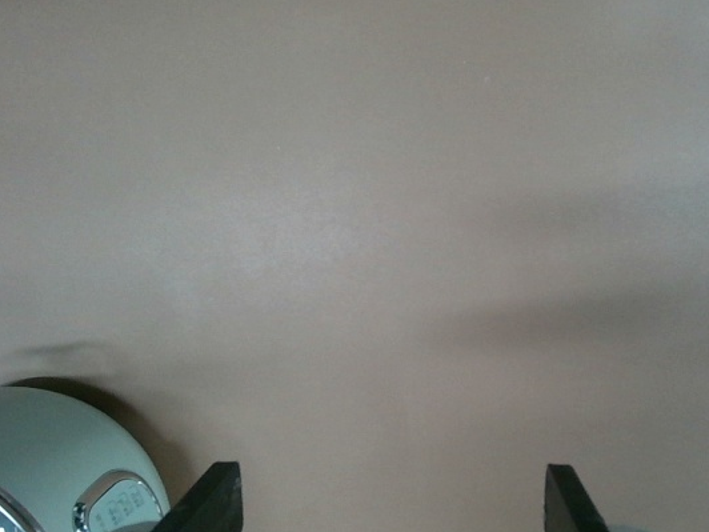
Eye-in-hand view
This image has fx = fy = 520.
Is the metal pot at 55,484 sitting left or right of the fingertips?
=> Left, I think.
How far does the arm still need to advance before the fingertips are even with the metal pot at 55,484, in mm?
=> About 180 millimetres.
